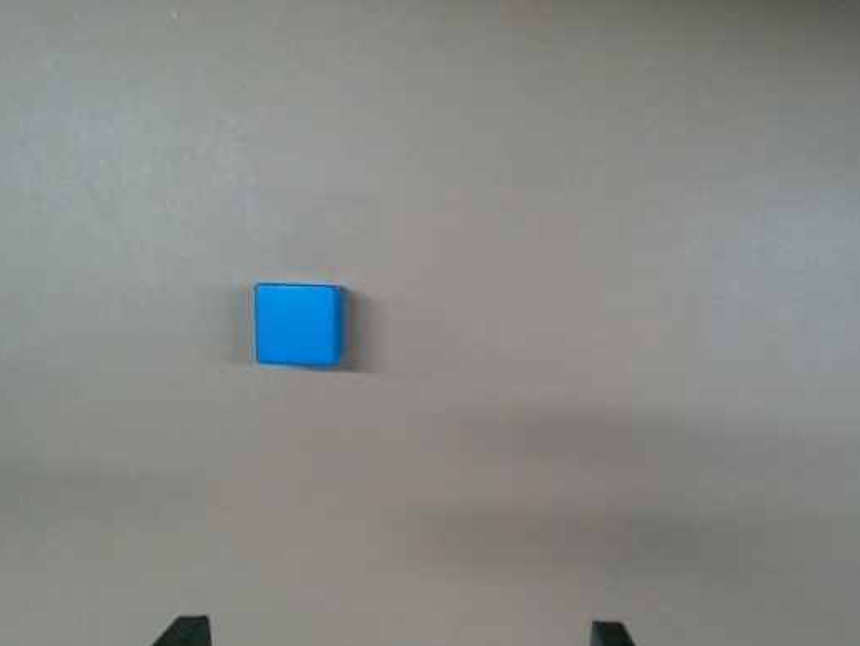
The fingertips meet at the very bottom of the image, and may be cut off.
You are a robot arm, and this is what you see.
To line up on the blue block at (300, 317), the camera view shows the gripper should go up.
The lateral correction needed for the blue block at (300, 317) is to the left.
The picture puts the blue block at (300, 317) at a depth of 38.8 centimeters.
